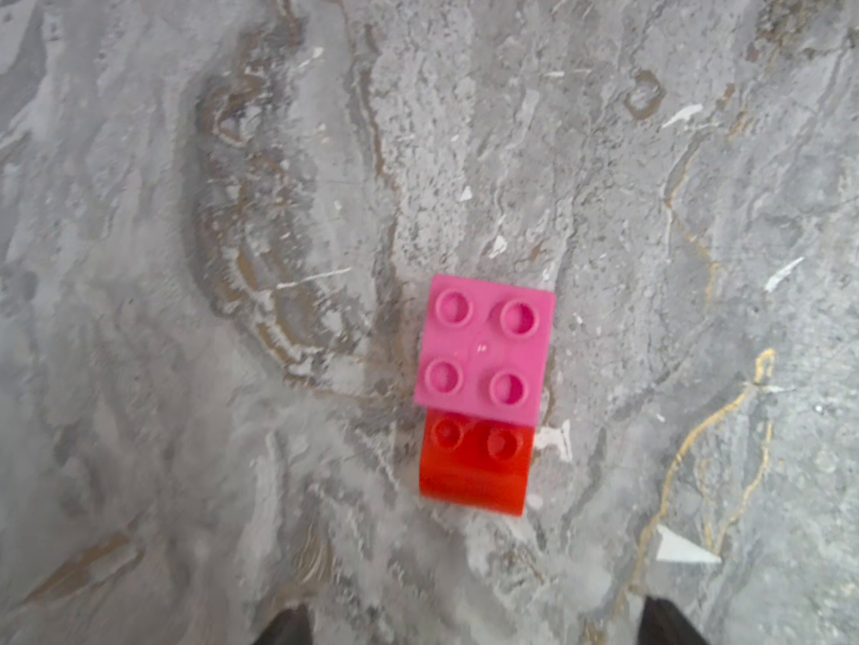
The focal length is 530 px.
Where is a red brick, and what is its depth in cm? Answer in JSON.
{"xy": [476, 470], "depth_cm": 14.2}
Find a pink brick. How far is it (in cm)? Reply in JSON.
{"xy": [483, 343], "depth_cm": 12.8}
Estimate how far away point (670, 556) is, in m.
0.157
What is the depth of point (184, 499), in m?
0.177
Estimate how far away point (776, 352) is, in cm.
15.5
